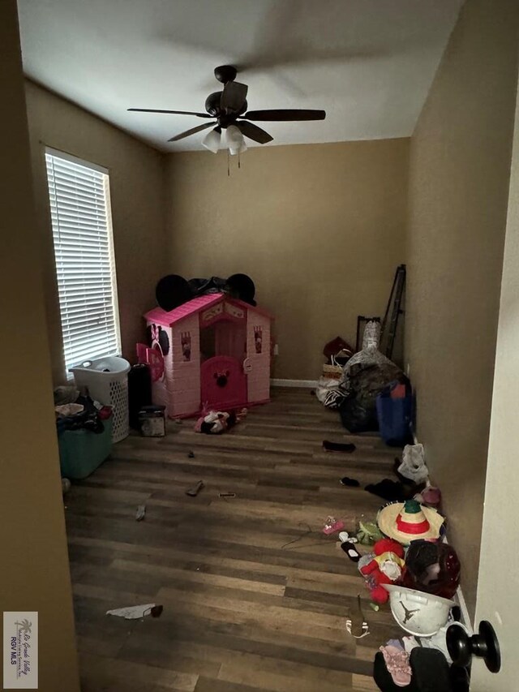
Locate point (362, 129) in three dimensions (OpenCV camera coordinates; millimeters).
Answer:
(915, -1931, 3703)

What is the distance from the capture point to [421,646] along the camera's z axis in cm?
147

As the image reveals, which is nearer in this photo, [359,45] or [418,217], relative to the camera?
[359,45]

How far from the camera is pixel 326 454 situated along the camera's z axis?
9.89 ft

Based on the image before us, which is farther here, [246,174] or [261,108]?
[246,174]

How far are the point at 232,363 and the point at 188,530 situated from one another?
190 cm

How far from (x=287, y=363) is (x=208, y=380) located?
1116 millimetres

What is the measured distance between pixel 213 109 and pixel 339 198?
6.08 ft

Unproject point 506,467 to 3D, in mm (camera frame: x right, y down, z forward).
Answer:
(375, 185, 630)

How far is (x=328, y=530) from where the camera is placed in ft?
6.98

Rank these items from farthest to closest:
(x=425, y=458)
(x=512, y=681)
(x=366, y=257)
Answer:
(x=366, y=257) → (x=425, y=458) → (x=512, y=681)

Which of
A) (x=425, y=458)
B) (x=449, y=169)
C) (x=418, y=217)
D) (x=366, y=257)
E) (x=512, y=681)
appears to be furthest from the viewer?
(x=366, y=257)

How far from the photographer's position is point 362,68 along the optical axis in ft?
8.30

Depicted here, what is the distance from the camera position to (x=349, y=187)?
163 inches

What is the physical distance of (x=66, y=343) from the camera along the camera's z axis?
3.10 m

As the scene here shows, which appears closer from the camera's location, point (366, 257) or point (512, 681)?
point (512, 681)

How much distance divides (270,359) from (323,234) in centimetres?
141

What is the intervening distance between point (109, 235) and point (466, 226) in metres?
2.92

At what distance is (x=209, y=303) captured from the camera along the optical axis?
366 centimetres

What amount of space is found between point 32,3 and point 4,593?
7.76 ft

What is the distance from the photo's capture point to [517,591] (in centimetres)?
57

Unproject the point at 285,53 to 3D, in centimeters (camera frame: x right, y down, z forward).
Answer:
(15, -166, 236)

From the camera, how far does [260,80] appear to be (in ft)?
8.90
